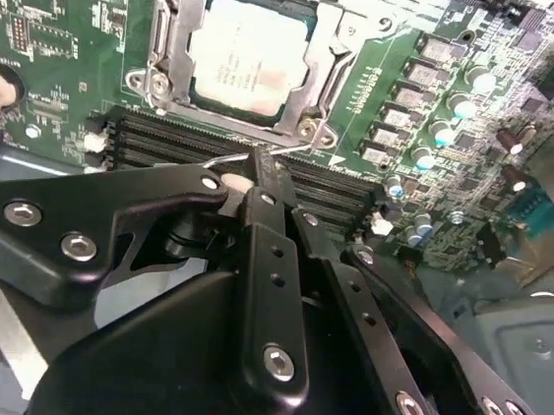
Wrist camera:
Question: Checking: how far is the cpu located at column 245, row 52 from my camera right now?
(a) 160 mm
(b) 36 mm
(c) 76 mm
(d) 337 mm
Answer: a

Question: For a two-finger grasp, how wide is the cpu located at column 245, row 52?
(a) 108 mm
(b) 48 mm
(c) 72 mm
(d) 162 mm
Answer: b

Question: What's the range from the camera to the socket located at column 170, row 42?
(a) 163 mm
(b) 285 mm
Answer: a

